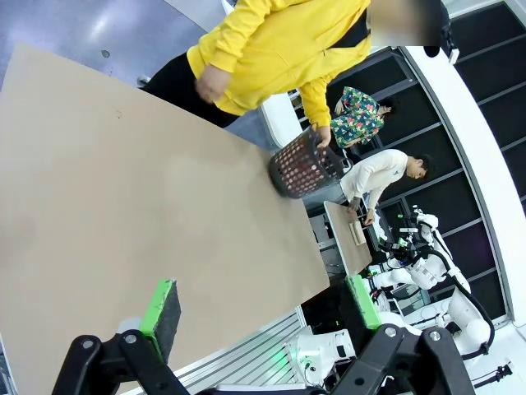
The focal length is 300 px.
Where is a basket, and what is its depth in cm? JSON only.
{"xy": [302, 169], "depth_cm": 101.7}
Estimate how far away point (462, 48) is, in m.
2.742
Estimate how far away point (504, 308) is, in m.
2.472
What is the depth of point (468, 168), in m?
2.765
